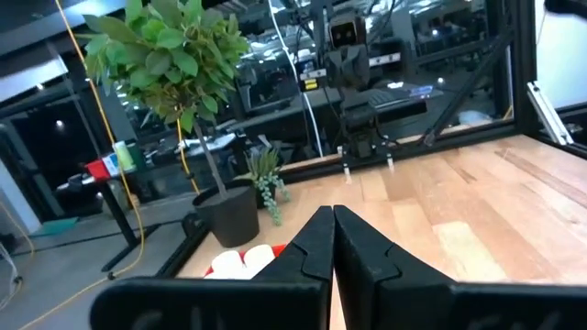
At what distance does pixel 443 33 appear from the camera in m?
2.052

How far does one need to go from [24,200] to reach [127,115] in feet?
6.067

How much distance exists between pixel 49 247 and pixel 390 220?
430.8 centimetres

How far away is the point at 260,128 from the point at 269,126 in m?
0.041

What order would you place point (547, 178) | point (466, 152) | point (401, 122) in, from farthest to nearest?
point (401, 122), point (466, 152), point (547, 178)

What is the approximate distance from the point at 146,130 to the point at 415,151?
3439mm

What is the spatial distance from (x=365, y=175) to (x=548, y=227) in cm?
37.0

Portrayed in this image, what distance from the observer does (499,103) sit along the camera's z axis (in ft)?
2.309

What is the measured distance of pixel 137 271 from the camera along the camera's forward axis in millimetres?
2298

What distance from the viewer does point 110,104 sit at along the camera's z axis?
3393 mm

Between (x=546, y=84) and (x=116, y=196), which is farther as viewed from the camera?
(x=116, y=196)

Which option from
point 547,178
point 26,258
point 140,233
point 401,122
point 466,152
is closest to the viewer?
point 547,178

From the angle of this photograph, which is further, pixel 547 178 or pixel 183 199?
pixel 183 199

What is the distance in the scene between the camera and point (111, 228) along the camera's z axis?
343.2cm

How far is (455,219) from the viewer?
44.3 cm

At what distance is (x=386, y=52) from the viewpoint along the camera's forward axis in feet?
1.646

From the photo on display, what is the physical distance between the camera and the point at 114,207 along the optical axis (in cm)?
278.2

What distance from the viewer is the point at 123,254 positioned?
8.686ft

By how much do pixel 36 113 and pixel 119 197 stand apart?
1.511 metres

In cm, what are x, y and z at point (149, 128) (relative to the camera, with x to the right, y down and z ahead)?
(-171.5, -45.9, 344.5)

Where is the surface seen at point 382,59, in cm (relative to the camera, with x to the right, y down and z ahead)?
(14.8, -18.5, 50.3)

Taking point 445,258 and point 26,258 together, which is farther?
point 26,258

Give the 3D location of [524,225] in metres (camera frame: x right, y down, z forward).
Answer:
(0.301, 0.075, 0.388)
